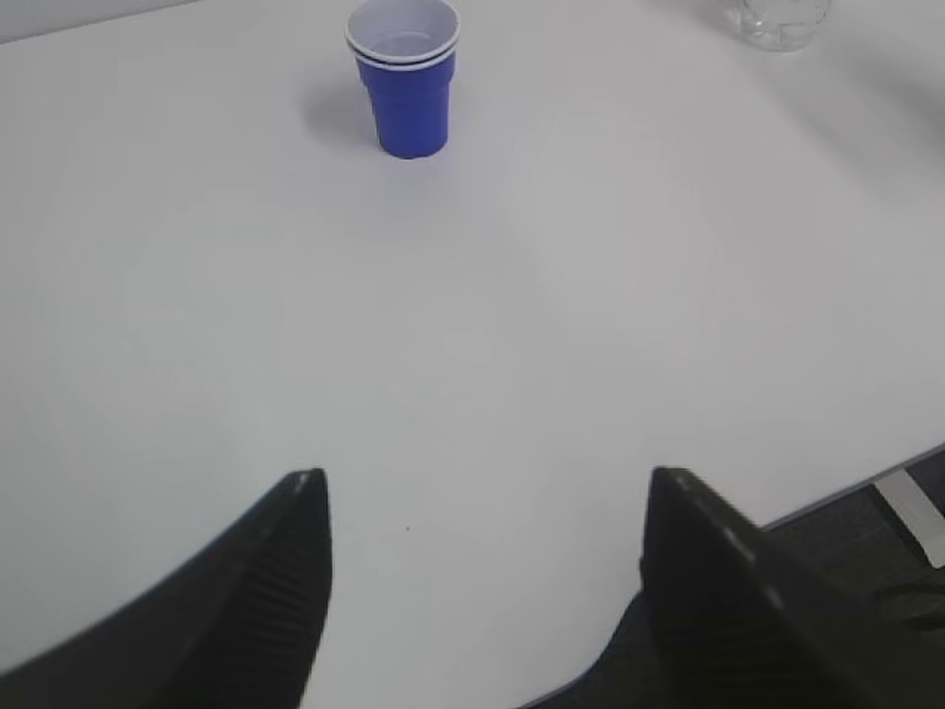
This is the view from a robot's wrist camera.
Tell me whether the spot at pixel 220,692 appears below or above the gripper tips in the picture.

below

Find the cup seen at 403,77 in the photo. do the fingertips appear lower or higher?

lower

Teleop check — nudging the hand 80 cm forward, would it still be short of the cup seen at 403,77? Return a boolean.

false

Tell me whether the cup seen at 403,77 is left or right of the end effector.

left

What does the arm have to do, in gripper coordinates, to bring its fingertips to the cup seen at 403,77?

left: 4.6 cm; up: 5.7 cm; forward: 36.7 cm

